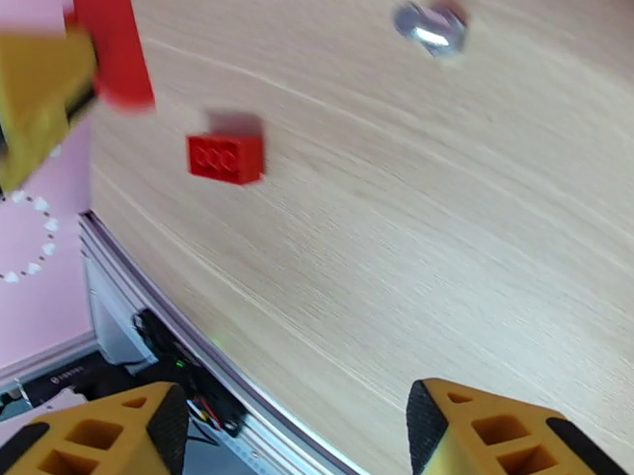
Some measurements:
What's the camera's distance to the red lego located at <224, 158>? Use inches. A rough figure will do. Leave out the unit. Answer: 11
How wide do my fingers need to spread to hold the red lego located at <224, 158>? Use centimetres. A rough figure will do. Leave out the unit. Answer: 3
